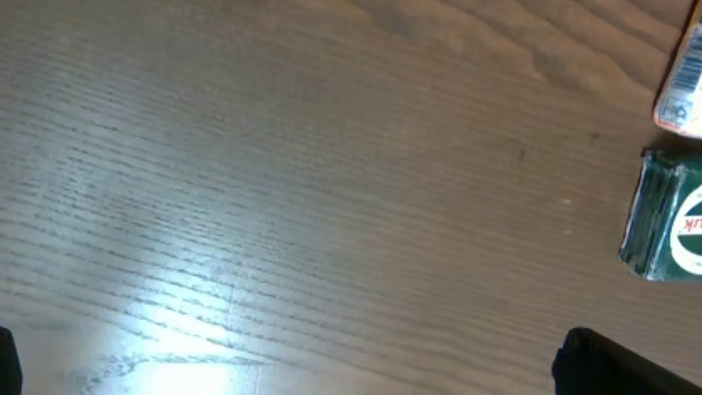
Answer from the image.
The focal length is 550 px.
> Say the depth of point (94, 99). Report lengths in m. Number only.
0.228
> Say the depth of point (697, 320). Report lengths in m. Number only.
0.344
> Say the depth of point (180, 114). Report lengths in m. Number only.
0.239
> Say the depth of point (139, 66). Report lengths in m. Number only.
0.228
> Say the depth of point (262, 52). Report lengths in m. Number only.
0.237
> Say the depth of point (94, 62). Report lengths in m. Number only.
0.223
